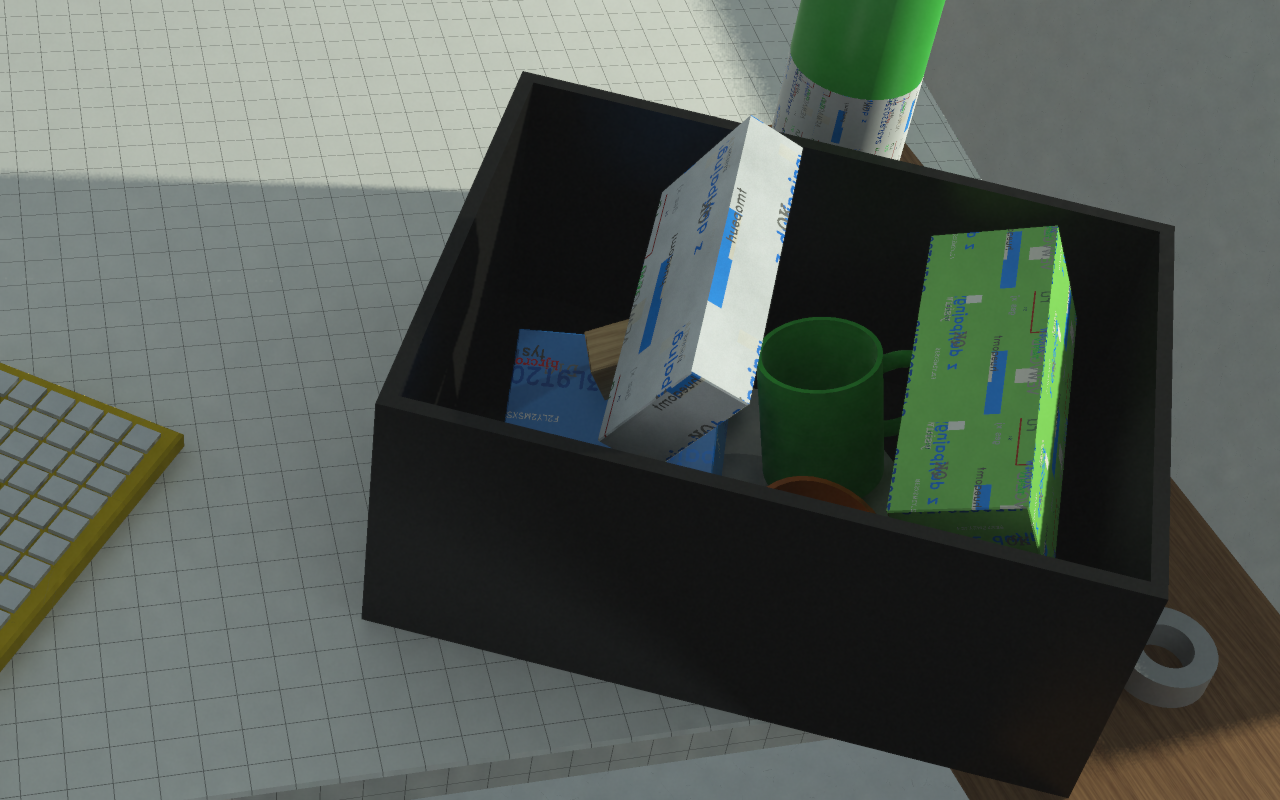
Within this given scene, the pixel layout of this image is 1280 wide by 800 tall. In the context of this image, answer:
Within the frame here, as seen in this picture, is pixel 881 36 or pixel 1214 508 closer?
pixel 881 36

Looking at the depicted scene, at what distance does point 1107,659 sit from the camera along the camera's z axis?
101.1 centimetres

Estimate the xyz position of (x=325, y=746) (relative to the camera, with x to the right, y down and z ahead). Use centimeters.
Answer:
(-16.5, 18.2, 105.1)

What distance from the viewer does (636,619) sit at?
3.492 feet

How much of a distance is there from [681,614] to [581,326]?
0.30 meters

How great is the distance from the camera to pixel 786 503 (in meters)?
0.98

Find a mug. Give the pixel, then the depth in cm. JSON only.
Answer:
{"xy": [829, 418], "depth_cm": 112.5}

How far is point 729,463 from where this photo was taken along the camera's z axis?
1218 millimetres

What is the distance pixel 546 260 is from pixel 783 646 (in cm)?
35.2

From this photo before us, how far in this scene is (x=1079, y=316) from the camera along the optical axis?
1237mm

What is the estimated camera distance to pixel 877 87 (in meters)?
1.26

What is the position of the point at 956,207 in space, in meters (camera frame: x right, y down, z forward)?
(0.190, -0.115, 1.201)

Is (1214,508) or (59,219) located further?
(1214,508)

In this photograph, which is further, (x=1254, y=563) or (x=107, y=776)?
(x=1254, y=563)

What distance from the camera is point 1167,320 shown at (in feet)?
3.69

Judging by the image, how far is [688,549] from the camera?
3.344 feet

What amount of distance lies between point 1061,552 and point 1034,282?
195 millimetres

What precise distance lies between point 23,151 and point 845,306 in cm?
56.5
